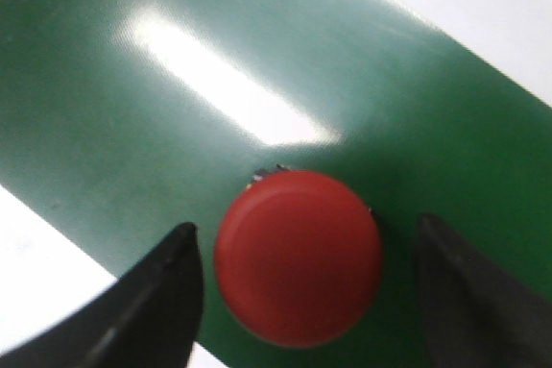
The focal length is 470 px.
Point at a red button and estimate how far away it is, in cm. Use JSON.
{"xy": [298, 259], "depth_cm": 11.1}
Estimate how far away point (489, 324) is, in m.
0.08
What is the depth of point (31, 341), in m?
0.07
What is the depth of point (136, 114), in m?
0.18
